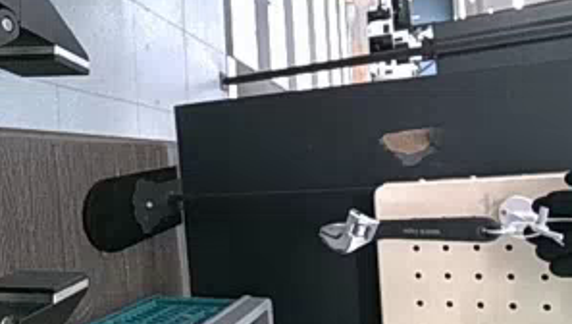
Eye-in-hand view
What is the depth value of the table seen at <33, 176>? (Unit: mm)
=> 354 mm
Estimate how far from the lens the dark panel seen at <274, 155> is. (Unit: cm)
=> 55.0 cm
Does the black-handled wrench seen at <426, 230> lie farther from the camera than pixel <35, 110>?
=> No
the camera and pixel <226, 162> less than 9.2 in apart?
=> No
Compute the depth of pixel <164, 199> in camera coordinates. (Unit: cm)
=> 52.6 cm
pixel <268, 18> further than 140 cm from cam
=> Yes
